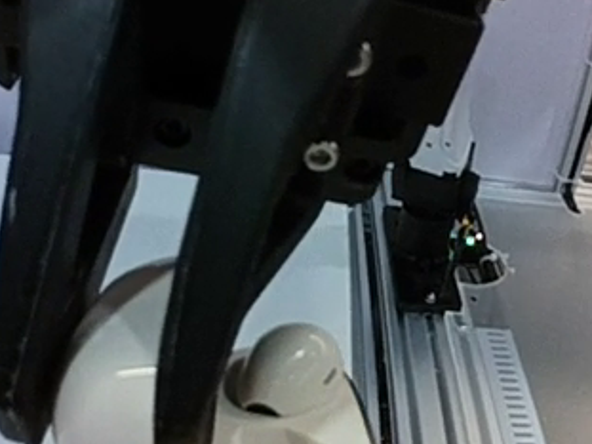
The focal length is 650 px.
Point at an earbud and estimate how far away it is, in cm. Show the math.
Pixel: (292, 368)
Opposite edges: (282, 417), (301, 325)
Apparent size = √((301 − 282)² + (417 − 325)²) = 94 px
True size ≈ 1.3 cm
Depth = focal length × true size / apparent size = 650 × 1.3 / 94 = 9.0 cm
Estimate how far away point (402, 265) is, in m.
0.689
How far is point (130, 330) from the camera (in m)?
0.072
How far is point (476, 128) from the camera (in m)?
0.870
